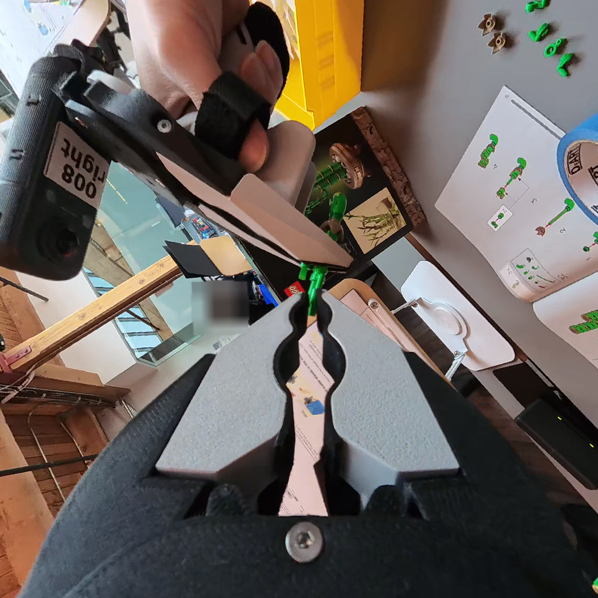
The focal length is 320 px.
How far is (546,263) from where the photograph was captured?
0.349 meters

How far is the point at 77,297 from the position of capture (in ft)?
14.944

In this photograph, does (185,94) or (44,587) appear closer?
(44,587)

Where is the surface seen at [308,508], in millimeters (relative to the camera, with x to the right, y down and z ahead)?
(19, 365, 518)

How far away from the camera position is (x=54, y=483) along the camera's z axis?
3.155m

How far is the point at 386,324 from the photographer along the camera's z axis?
491 mm

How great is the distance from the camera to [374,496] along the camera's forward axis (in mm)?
56

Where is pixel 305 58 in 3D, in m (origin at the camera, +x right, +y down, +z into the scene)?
(0.010, -0.267, 0.376)

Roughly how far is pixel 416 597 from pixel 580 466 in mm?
595

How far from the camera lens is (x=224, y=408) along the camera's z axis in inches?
3.03

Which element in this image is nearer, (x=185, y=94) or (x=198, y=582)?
(x=198, y=582)

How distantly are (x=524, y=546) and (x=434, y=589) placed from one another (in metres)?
0.020

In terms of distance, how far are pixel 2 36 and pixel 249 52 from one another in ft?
4.542

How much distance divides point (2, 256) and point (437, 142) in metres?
0.434

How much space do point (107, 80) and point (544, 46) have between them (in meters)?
0.323

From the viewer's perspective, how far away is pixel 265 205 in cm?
14.8

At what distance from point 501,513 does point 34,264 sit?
21.9cm

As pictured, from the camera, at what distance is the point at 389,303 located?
7.564 feet

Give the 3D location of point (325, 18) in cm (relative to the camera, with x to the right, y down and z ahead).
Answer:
(3.1, -29.9, 36.3)

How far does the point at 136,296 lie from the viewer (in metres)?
3.147
